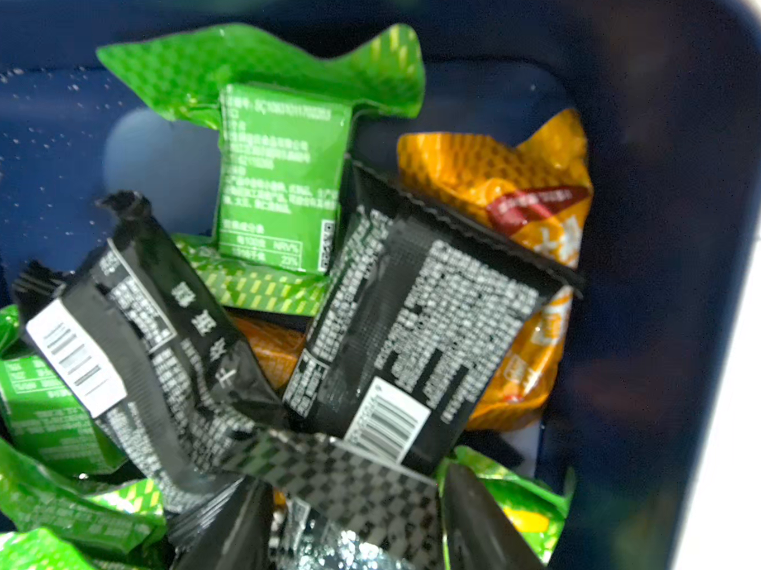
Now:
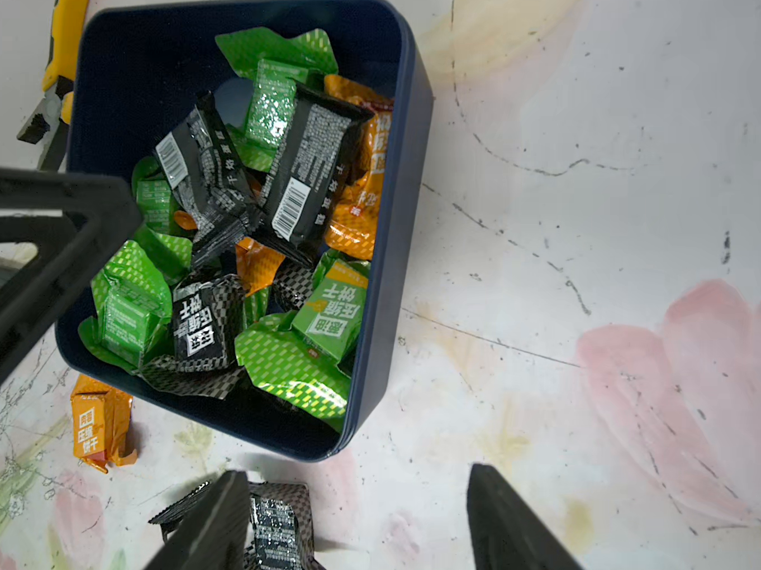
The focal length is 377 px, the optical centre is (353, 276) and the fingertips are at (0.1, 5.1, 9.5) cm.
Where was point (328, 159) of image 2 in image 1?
[477, 367]
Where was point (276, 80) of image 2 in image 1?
[275, 135]
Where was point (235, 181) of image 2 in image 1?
[232, 374]
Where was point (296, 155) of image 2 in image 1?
[387, 336]
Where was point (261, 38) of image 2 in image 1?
[226, 45]
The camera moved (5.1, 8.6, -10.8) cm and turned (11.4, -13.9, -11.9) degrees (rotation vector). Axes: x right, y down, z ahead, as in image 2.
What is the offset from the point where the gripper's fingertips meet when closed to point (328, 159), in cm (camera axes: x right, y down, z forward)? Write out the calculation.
In image 1: (477, 367)
Lens distortion: small
Corrected for the turn = (477, 367) rotated by (-11.4, 13.9, 11.9) degrees = (569, 509)
Parallax in y = 509 - 159 = 350 px
Pixels from centre = 509 - 276 = 233 px
Depth = (focal length * move down - pixels from centre * move ahead) / parallax = (377 * 8.6 - 233 * (-10.8)) / 350 = (3242.2 - (-2516.4)) / 350 = 5758.6 / 350 = 16.5 cm
Right of the camera ~ -1.1 cm
Down from the camera ~ -4.8 cm
From the fingertips = (right, down, depth) - fingertips = (-1.1, -4.8, 16.5) - (0.1, 5.1, 9.5) = (-1.2, -9.9, 7.0) cm
Between the fingers? no
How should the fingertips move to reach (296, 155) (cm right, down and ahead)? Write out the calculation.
In image 1: (387, 336)
Lens distortion: small
Corrected for the turn = (387, 336) rotated by (-11.4, 13.9, 11.9) degrees = (464, 438)
Parallax in y = 438 - 155 = 283 px
Pixels from centre = 438 - 276 = 162 px
Depth = (focal length * move down - pixels from centre * move ahead) / parallax = (377 * 8.6 - 162 * (-10.8)) / 283 = (3242.2 - (-1749.6)) / 283 = 4991.8 / 283 = 17.6 cm
Right of the camera ~ -2.7 cm
Down from the camera ~ -5.3 cm
From the fingertips = (right, down, depth) - fingertips = (-2.7, -5.3, 17.6) - (0.1, 5.1, 9.5) = (-2.8, -10.4, 8.1) cm
Between the fingers? no
